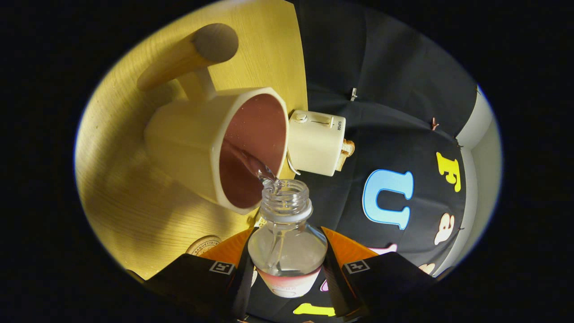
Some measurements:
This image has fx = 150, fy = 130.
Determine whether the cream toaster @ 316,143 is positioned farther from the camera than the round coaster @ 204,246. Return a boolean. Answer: True
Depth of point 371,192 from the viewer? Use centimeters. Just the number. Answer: 58.8
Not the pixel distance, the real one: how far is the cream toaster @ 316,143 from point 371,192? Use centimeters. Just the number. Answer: 43.2
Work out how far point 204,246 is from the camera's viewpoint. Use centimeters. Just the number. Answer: 16.4
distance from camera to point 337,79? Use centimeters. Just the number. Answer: 81.8
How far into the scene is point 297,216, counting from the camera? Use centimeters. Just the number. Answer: 8.7
